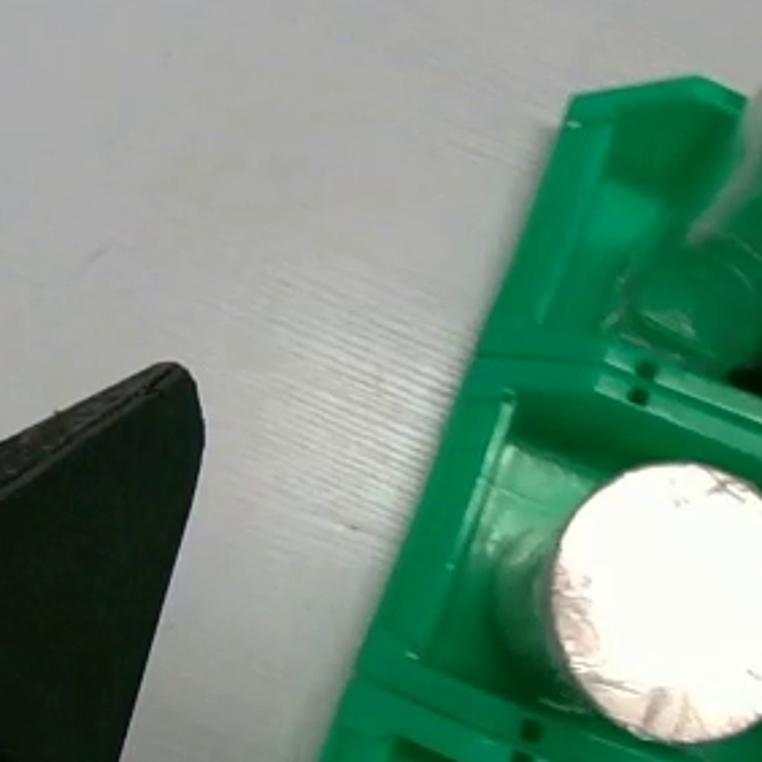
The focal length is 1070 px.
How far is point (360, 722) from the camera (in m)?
0.346
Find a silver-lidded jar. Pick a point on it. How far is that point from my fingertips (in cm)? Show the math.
Where the fingertips would meet: at (489, 391), depth ~ 14.9 cm
Silver-lidded jar: at (660, 612), depth ~ 26.1 cm
Ahead = object depth - fingertip depth = 26.1 - 14.9 = 11.2 cm
Right of the fingertips ~ 3.8 cm
Down from the fingertips ~ 6.7 cm
Straight-line distance = sqrt(ahead**2 + right**2 + down**2) = sqrt(11.2**2 + 3.8**2 + 6.7**2) = 13.6 cm
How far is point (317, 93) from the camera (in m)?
0.457
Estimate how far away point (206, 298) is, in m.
0.421
